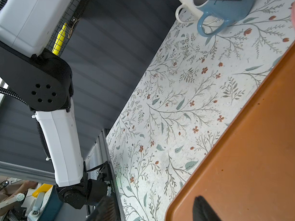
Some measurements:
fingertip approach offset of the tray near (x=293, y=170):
7.6 cm.
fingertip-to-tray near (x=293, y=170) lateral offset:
Right 16.5 cm.
